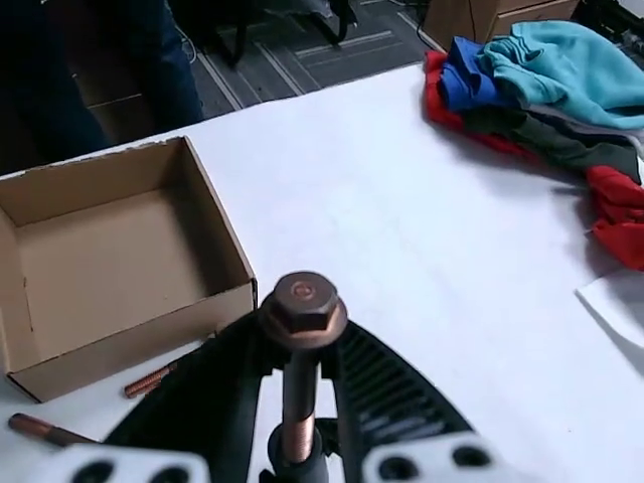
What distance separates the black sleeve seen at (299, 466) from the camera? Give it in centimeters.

The camera is 16.1cm from the black sleeve seen at (299, 466).

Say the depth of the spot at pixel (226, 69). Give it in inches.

Its depth is about 63.5in.

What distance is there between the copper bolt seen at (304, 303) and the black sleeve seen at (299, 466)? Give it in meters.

~0.080m

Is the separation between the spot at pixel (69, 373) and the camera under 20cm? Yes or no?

No

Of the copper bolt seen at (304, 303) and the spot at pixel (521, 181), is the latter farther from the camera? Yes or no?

Yes

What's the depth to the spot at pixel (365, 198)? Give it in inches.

Somewhere near 16.8in.

